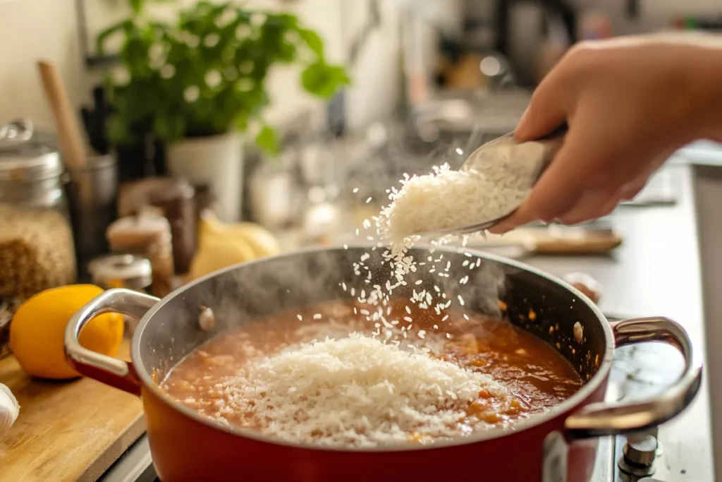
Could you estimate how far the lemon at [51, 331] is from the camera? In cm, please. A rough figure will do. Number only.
81
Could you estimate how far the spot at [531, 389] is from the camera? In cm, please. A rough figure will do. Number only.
79
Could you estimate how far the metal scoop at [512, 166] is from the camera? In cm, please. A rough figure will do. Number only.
78
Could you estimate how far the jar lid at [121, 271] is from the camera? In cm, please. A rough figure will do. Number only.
92
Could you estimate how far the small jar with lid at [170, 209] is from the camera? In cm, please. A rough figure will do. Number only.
103
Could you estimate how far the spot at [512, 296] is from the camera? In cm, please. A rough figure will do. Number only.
86
